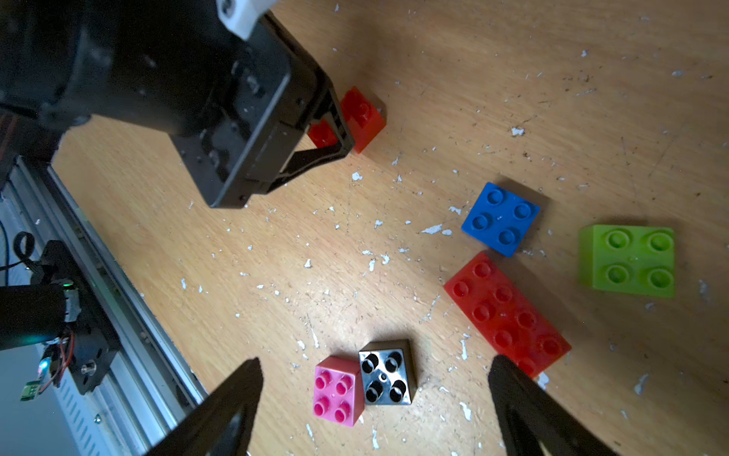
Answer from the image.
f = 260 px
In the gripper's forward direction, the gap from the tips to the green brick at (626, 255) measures 2 inches.
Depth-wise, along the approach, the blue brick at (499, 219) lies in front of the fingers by 3 inches.
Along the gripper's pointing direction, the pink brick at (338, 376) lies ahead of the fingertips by 2 inches.
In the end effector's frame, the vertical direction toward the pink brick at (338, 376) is down.
